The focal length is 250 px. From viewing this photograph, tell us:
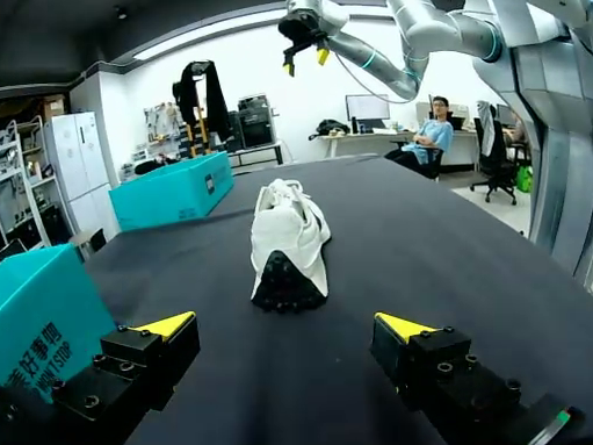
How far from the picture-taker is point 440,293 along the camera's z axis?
24.9cm

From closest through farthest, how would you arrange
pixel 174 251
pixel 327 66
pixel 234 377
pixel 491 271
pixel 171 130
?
pixel 234 377 → pixel 491 271 → pixel 174 251 → pixel 327 66 → pixel 171 130

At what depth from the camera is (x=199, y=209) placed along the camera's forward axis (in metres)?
0.599

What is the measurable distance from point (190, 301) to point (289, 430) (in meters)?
0.222

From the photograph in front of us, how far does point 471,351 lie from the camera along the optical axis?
0.164 meters

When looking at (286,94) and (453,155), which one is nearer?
(286,94)

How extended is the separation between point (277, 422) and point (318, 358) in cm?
7.4

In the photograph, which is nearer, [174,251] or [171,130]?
[174,251]

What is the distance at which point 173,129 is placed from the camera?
3147 mm

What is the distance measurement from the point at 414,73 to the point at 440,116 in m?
1.903

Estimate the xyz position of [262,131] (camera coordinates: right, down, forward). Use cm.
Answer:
(-39.8, -108.9, 279.1)

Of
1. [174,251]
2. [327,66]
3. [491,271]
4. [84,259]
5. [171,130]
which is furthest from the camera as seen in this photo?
[171,130]

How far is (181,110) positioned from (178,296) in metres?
2.538

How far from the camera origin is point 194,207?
1.952 ft

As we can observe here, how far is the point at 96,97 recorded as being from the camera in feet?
7.478

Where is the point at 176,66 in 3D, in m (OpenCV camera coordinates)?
(-1.740, -2.316, 2.776)

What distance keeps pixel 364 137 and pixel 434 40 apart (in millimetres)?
2339

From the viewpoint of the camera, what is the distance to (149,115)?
3.029 meters

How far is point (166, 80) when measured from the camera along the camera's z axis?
9.338ft

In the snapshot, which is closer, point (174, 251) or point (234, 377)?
point (234, 377)

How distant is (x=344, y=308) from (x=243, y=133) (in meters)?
2.866

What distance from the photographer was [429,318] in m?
0.217

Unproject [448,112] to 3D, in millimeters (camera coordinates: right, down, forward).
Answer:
(1643, -1181, 2071)
